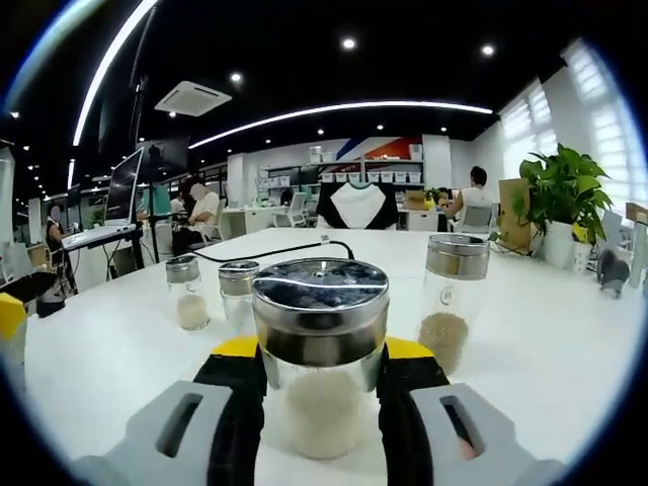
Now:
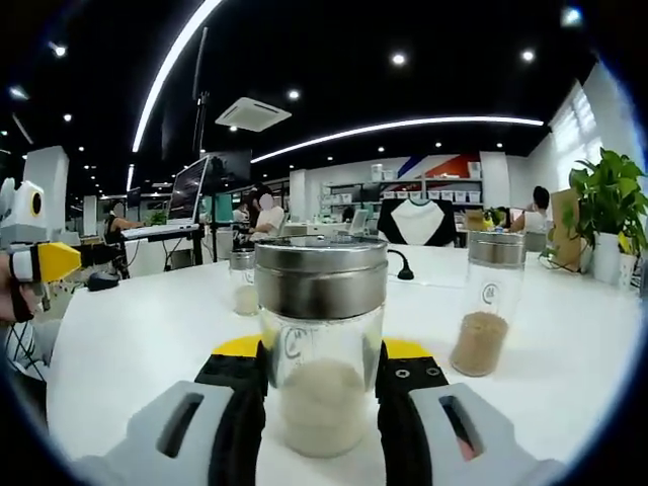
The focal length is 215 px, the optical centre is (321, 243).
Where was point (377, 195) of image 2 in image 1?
[315, 177]
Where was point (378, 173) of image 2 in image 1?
[316, 155]
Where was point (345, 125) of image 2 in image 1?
[286, 107]
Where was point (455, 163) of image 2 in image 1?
[396, 145]
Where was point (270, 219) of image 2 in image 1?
[207, 206]
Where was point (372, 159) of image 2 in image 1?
[311, 141]
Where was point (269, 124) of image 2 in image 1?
[209, 107]
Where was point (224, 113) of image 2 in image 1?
[164, 99]
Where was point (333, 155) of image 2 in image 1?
[272, 138]
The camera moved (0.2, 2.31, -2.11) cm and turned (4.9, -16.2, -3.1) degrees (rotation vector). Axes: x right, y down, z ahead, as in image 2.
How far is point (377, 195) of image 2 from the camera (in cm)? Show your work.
Same point in image 1: (315, 177)
Lens distortion: small
Corrected for the turn = (315, 177) rotated by (-4.9, 16.2, 3.1) degrees = (380, 196)
Disparity in x = 380 - 377 = 3 px, too small to triangulate
Depth by eye ~ 363.8 cm
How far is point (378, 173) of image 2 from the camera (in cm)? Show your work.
Same point in image 1: (316, 155)
Lens distortion: small
Corrected for the turn = (316, 155) rotated by (-4.9, 16.2, 3.1) degrees = (382, 175)
Disparity in x = 382 - 378 = 4 px, too small to triangulate
Depth by eye ~ 488.5 cm
